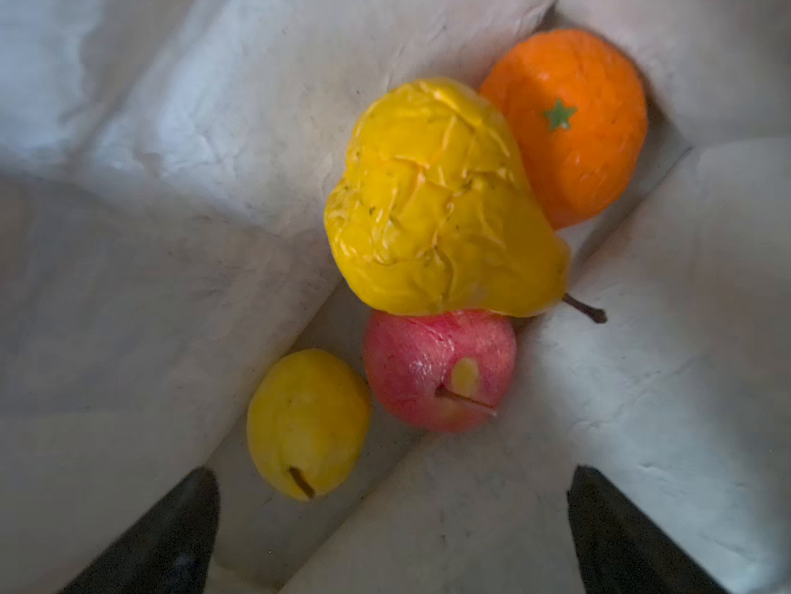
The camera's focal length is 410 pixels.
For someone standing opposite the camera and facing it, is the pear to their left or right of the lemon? Left.
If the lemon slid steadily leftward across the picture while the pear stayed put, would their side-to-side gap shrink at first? No.
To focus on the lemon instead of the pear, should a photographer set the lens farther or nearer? Farther.
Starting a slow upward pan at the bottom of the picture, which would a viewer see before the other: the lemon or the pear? The lemon.
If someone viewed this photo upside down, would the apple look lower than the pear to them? No.
